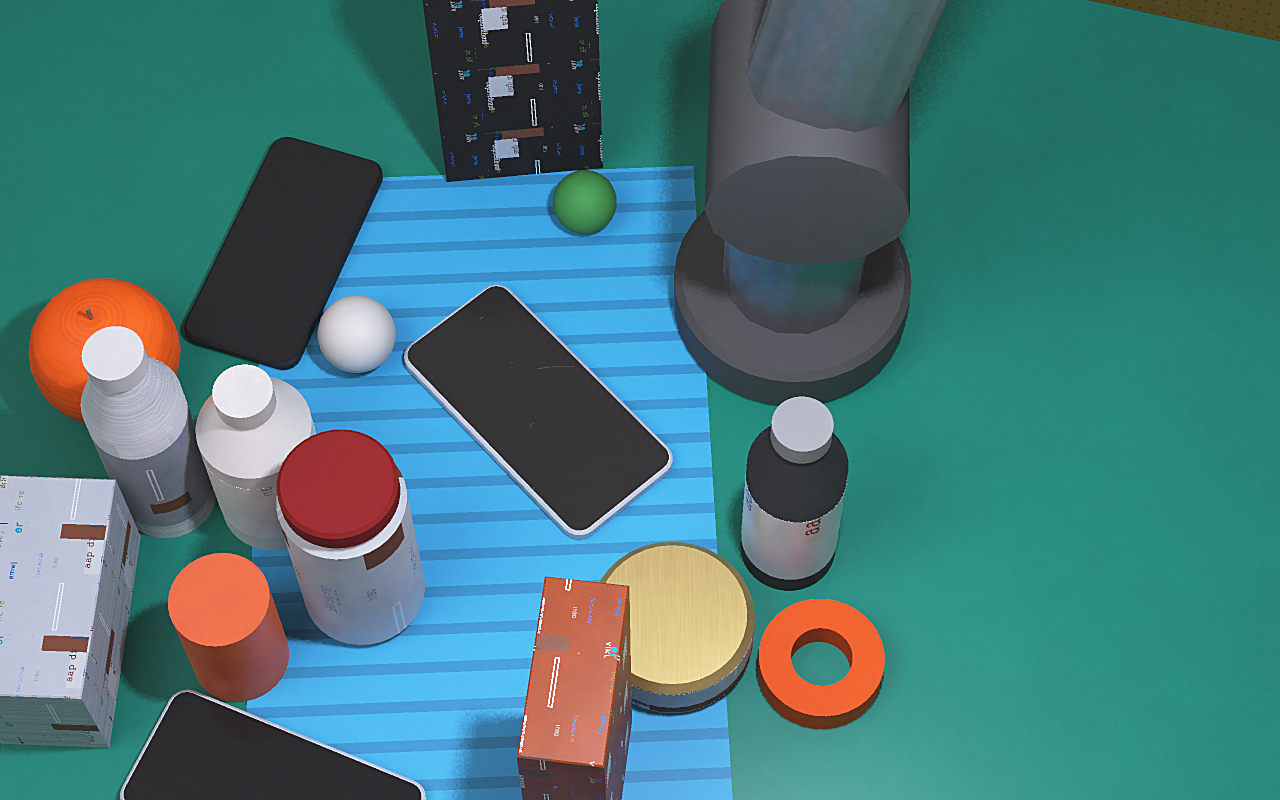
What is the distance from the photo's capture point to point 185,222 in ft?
4.648

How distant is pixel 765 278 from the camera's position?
1297mm

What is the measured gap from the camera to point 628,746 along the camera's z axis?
126.3 centimetres

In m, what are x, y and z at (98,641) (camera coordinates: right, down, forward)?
(-0.272, 0.121, 1.236)

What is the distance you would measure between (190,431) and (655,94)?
1.204 ft

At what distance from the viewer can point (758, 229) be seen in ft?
3.989

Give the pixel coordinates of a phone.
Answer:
(538, 411)

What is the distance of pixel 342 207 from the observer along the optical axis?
1.410 meters

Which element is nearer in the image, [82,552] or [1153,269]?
[82,552]

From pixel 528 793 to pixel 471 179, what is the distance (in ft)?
1.433

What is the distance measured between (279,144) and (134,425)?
0.886 ft

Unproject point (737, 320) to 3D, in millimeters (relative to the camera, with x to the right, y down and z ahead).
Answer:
(53, -43, 1344)

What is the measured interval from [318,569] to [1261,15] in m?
1.603

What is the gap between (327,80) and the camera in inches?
57.58

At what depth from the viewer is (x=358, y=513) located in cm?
117.9

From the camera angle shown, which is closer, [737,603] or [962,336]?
[737,603]

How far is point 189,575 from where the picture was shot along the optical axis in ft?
4.032
